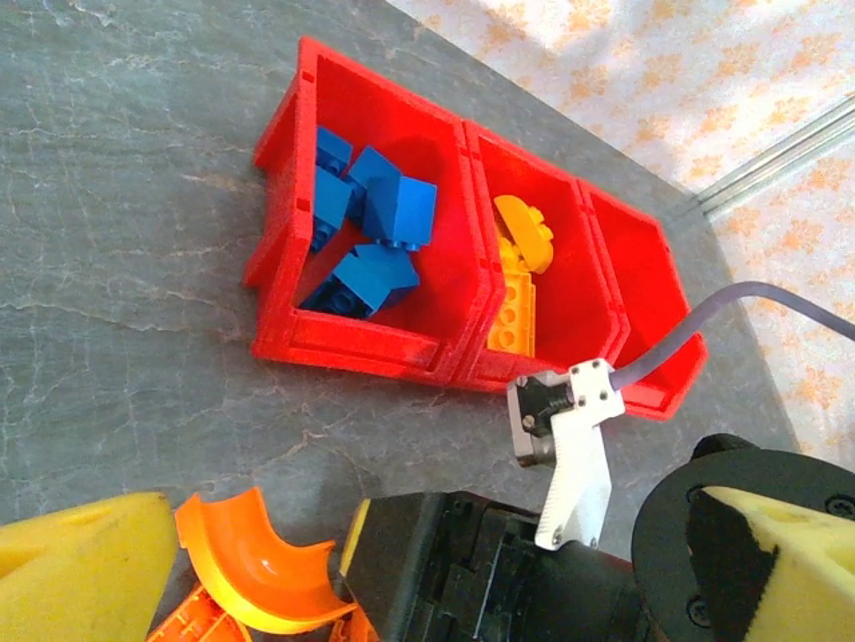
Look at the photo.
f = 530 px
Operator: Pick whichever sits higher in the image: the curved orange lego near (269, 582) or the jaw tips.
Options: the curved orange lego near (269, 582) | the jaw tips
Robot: the jaw tips
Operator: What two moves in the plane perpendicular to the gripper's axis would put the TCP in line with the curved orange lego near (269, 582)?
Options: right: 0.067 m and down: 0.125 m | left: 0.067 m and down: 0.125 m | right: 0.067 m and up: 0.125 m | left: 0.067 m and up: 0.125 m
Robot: left: 0.067 m and down: 0.125 m
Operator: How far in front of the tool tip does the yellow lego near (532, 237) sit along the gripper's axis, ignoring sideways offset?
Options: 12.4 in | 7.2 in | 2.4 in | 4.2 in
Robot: 12.4 in
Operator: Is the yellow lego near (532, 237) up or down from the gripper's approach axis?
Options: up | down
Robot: down
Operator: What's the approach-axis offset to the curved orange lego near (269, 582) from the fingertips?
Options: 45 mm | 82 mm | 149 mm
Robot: 82 mm
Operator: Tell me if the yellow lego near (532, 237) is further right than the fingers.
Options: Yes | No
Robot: Yes
